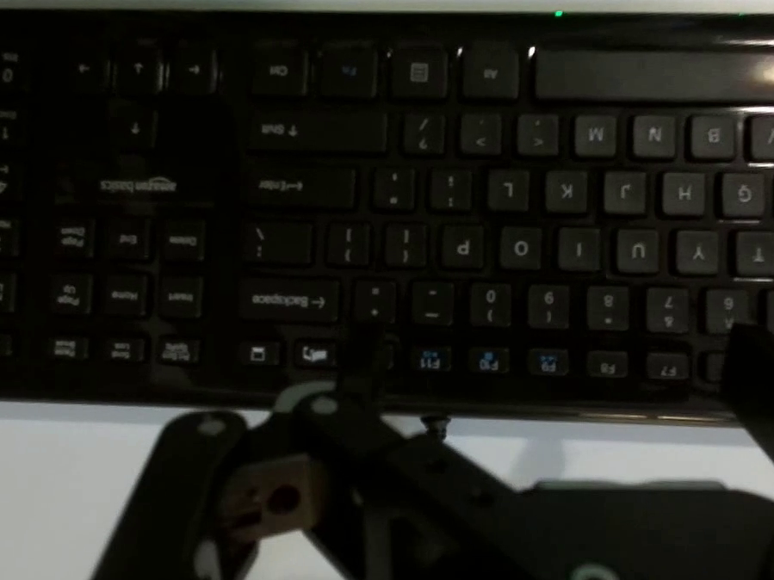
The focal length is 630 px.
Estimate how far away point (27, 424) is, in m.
0.233
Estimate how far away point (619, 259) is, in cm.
20.5
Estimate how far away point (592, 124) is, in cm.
20.8
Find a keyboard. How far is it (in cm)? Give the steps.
Location: (199, 192)
Edges: (425, 411), (428, 15)
Size in the image = √((428 - 425)² + (411 - 15)²) = 396 px
Real size ≈ 13.5 cm
Distance from the camera = focal length × real size / size in the image = 630 × 13.5 / 396 = 21.5 cm
